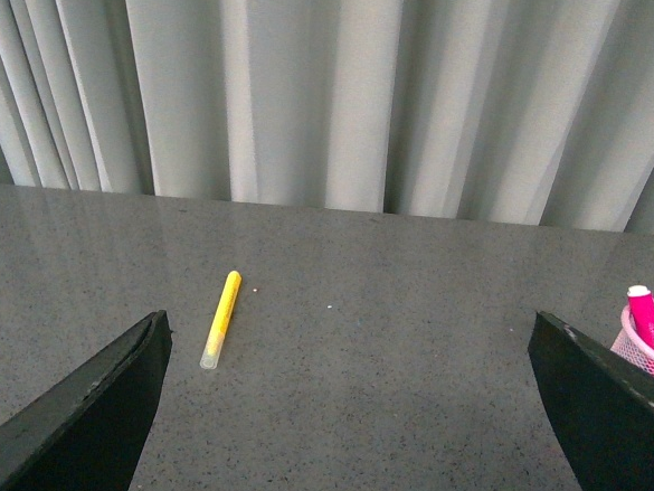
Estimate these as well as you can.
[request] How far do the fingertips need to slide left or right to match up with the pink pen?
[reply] right: 25.0 cm
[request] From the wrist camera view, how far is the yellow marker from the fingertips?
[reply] 34.2 cm
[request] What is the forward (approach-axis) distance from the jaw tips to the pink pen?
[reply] 18.4 cm
